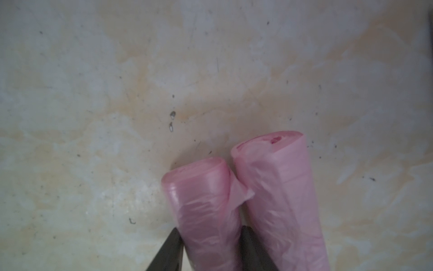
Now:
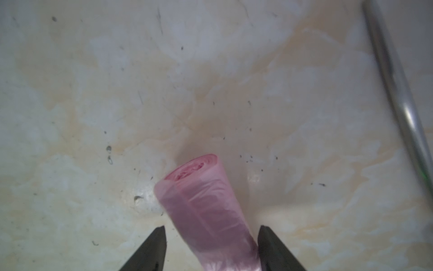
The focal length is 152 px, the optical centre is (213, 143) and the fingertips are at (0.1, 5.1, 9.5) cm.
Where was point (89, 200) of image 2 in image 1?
[138, 169]
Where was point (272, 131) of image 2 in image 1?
[336, 118]
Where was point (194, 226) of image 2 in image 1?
[277, 197]
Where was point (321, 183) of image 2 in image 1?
[371, 177]
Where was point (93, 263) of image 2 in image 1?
[124, 245]
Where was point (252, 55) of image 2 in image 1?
[330, 41]
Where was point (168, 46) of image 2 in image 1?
[255, 19]
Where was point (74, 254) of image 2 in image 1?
[105, 232]
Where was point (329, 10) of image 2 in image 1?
[402, 12]
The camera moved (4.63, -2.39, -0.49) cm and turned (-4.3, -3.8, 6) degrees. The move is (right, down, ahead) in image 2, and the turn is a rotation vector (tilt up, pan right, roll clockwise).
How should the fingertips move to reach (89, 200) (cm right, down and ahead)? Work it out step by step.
In image 1: (138, 169)
Lens distortion: small
Corrected for the turn = (138, 169) rotated by (4.3, 3.8, -6) degrees = (153, 164)
Parallax in x = 153 − 89 = 64 px
Pixels from centre = 153 − 213 = -60 px
Depth = (focal length × move right − pixels from centre × move ahead) ÷ parallax = (152 × 4.63 − (-60) × (-0.49)) ÷ 64 = (703.76 − 29.4) ÷ 64 = 674.36 ÷ 64 = 10.5 cm
Right of the camera ≈ -8.6 cm
Down from the camera ≈ 3.6 cm
Offset = (right, down, depth) − fingertips = (-8.6, 3.6, 10.5) − (0.1, 5.1, 9.5) = (-8.7, -1.5, 1.0) cm
Between the fingers? no
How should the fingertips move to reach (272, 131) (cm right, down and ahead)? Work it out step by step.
In image 1: (336, 118)
Lens distortion: small
Corrected for the turn = (336, 118) rotated by (4.3, 3.8, -6) degrees = (352, 90)
Parallax in x = 352 − 272 = 80 px
Pixels from centre = 352 − 213 = 139 px
Depth = (focal length × move right − pixels from centre × move ahead) ÷ parallax = (152 × 4.63 − 139 × (-0.49)) ÷ 80 = (703.76 − (-68.11)) ÷ 80 = 771.87 ÷ 80 = 9.6 cm
Right of the camera = (x − centre x) × depth ÷ focal length = (272 − 213) × 9.6 ÷ 152 = 3.7 cm
Down from the camera = (y − centre y) × depth ÷ focal length = (131 − 143) × 9.6 ÷ 152 = -0.8 cm
Offset = (right, down, depth) − fingertips = (3.7, -0.8, 9.6) − (0.1, 5.1, 9.5) = (3.6, -5.9, 0.1) cm
Between the fingers? no
